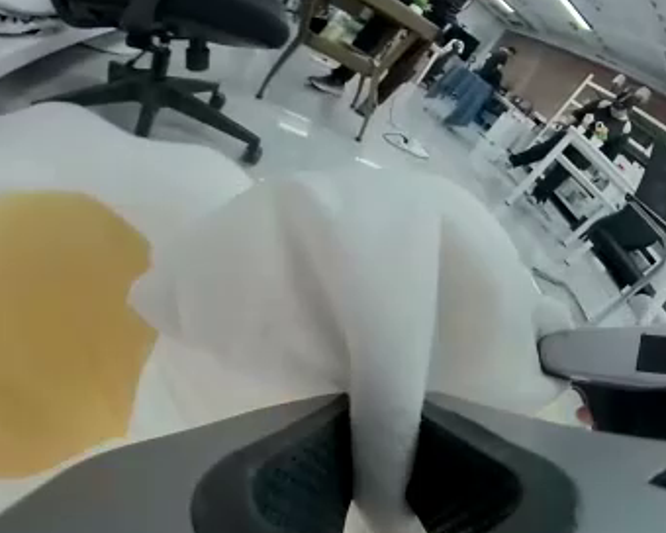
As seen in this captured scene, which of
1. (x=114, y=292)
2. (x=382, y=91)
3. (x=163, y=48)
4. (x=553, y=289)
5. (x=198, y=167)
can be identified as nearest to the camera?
(x=114, y=292)

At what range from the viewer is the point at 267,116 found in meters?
1.23

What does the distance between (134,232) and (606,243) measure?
5.411 ft

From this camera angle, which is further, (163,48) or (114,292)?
(163,48)

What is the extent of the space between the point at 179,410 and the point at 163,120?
92.9cm

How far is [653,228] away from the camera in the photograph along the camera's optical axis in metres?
0.79

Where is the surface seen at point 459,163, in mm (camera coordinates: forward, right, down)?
(2264, 1060, -879)

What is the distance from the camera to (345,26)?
3.912 ft

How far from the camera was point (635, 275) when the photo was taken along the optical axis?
864 millimetres

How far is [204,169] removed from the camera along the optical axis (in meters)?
0.44

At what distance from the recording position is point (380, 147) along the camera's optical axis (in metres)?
1.59

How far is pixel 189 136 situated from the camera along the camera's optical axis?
2.873 feet

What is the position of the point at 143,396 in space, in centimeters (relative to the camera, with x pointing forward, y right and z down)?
(29.0, -20.7, 14.1)

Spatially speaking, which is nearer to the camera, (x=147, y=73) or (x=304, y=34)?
(x=147, y=73)

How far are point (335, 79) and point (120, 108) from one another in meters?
1.48

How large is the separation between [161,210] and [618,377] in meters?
0.49

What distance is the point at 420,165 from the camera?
67.69 inches

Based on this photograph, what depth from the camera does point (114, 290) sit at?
32.2 cm

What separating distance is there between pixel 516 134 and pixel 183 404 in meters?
6.32

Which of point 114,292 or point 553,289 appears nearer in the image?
point 114,292

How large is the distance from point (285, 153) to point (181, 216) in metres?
0.80

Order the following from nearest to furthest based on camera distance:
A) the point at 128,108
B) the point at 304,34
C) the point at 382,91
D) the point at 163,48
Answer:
1. the point at 163,48
2. the point at 128,108
3. the point at 304,34
4. the point at 382,91

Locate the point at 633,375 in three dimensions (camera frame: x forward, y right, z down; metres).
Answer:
(0.089, 0.133, 0.053)
